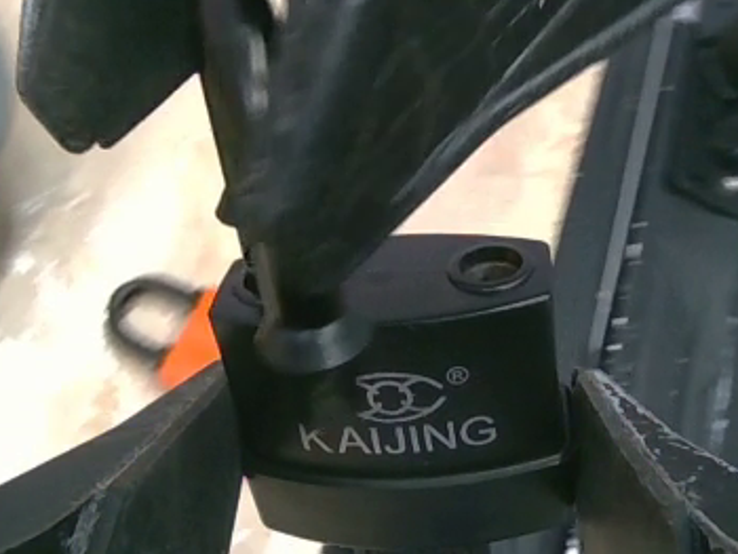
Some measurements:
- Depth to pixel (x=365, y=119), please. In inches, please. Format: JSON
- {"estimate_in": 3.1}
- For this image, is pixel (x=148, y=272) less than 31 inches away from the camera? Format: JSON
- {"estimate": true}
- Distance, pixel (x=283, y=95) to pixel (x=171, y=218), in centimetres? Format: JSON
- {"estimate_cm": 28.3}
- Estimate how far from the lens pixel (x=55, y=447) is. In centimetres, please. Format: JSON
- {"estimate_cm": 30.4}
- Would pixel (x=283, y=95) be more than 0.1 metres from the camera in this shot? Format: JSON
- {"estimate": false}
